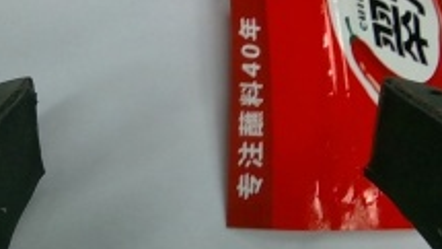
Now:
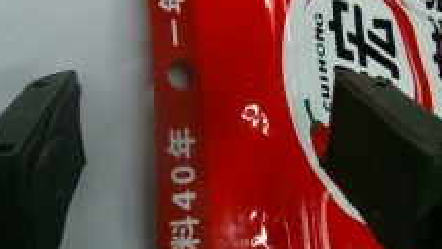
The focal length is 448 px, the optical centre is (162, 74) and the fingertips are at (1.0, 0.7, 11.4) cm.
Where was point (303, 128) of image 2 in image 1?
[344, 38]
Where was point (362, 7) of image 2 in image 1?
out of view
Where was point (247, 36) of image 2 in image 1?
out of view
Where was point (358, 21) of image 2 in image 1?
out of view
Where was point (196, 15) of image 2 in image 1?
out of view
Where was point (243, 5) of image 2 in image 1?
out of view
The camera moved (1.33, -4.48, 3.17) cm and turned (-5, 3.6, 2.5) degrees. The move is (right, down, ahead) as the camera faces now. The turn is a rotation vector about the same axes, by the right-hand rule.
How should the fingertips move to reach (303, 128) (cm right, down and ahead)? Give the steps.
Match in image 1: (344, 38)
Lens distortion: small
With the camera's turn undone = (344, 38) rotated by (5, -3.6, -2.5) degrees = (311, -8)
Shift in y = -8 − 128 = -136 px
Pixels from centre = -8 − 74 = -82 px
Depth = (focal length × move down − pixels from centre × move ahead) ÷ shift = (448 × (-4.48) − (-82) × 3.17) ÷ (-136) = (-2007.04 − (-259.94)) ÷ (-136) = -1747.1 ÷ (-136) = 12.8 cm
Right of the camera = (x − centre x) × depth ÷ focal length = (303 − 162) × 12.8 ÷ 448 = 4.0 cm
Down from the camera = (y − centre y) × depth ÷ focal length = (128 − 74) × 12.8 ÷ 448 = 1.5 cm
From the fingertips = (right, down, depth) − fingertips = (4.0, 1.5, 12.8) − (1.0, 0.7, 11.4) = (3.0, 0.8, 1.4) cm
Between the fingers? maybe
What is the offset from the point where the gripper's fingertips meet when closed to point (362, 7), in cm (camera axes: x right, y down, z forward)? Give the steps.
Match in image 1: out of view, so can't triangulate
Depth by eye ≈ 15.3 cm
Right of the camera = (x − centre x) × depth ÷ focal length = (362 − 162) × 15.3 ÷ 448 = 6.8 cm
Down from the camera = (y − centre y) × depth ÷ focal length = (7 − 74) × 15.3 ÷ 448 = -2.3 cm
From the fingertips = (right, down, depth) − fingertips = (6.8, -2.3, 15.3) − (1.0, 0.7, 11.4) = (5.8, -3.0, 3.9) cm
Between the fingers? no
